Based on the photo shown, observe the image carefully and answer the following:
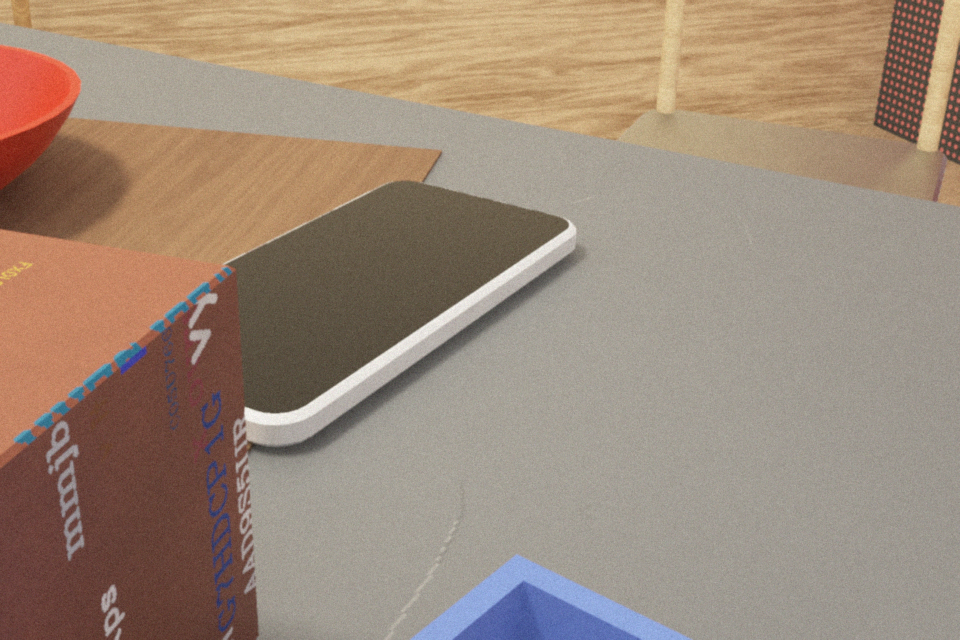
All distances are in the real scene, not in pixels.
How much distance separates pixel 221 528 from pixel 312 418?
79 mm

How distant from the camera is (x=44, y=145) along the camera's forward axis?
37.9 cm

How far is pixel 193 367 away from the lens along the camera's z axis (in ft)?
0.59

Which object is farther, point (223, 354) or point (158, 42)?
point (158, 42)

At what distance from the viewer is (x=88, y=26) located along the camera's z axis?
8.280 feet

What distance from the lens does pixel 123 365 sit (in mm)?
162

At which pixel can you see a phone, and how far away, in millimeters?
(375, 296), 326 millimeters

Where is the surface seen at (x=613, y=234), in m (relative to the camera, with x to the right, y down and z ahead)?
(0.041, -0.027, 0.393)

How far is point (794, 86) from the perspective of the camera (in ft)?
10.69

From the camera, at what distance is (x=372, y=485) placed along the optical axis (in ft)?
0.87

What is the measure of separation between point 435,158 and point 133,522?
0.956 feet

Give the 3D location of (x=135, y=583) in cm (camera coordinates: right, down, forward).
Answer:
(-4.7, 3.6, 17.4)

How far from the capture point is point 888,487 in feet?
0.89

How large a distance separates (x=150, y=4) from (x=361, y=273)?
2384 mm

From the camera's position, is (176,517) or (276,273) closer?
(176,517)

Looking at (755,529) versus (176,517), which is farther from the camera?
(755,529)

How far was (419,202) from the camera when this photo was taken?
38.7 cm

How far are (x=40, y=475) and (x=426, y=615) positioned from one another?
0.10m
